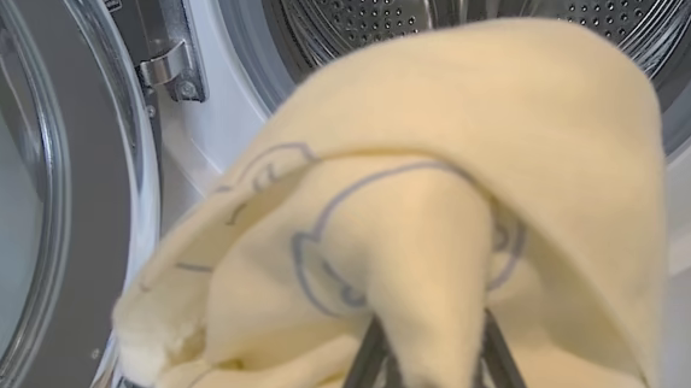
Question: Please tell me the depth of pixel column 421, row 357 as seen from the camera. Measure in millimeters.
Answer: 79 mm.

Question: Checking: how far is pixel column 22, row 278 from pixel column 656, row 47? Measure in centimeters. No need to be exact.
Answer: 39 cm.

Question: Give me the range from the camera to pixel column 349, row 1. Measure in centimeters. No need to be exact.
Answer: 43 cm.

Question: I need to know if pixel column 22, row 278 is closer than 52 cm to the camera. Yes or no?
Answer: Yes.

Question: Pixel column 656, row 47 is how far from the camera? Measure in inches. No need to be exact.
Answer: 14 in.

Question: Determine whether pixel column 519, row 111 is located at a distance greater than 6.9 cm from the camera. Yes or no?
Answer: Yes.

